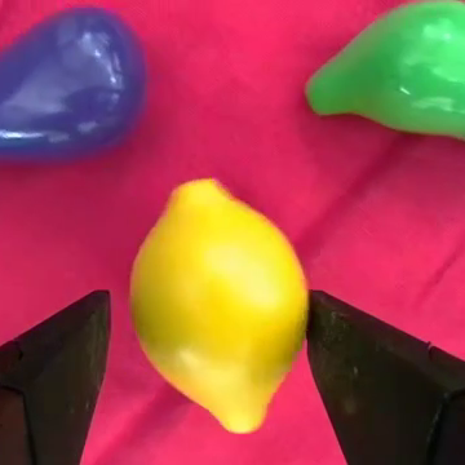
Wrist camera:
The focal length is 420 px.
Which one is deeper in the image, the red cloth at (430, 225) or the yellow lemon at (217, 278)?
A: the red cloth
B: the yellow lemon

A

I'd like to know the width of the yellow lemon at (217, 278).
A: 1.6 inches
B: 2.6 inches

A

